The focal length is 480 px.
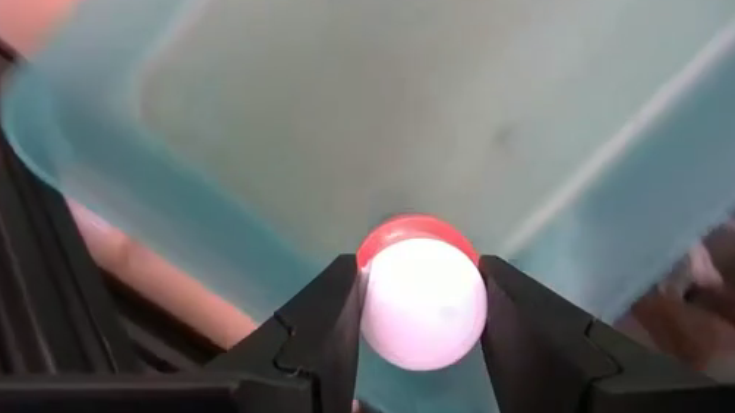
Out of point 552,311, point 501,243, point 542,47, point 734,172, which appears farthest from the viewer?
point 501,243

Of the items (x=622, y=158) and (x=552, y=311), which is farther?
(x=622, y=158)

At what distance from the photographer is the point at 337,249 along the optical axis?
219 mm

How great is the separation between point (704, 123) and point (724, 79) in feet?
0.09

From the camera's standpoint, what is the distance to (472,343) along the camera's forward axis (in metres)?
0.10

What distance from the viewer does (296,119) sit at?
197 millimetres

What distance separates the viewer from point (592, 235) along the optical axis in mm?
204

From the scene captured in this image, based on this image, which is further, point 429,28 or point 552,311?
point 429,28

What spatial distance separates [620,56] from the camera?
0.673ft

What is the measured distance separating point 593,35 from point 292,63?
5.08 inches

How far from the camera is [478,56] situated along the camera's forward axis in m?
0.20

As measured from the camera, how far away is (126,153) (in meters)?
0.19

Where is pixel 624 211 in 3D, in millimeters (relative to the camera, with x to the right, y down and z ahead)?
(109, 2, 199)

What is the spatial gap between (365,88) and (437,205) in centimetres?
6.3

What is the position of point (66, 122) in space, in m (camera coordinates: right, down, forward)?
(-0.117, -0.033, 0.183)

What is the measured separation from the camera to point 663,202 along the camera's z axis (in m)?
0.19

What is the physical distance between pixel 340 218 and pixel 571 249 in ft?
0.34

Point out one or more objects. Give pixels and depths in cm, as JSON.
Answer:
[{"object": "tray floor", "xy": [485, 63], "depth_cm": 19.9}]
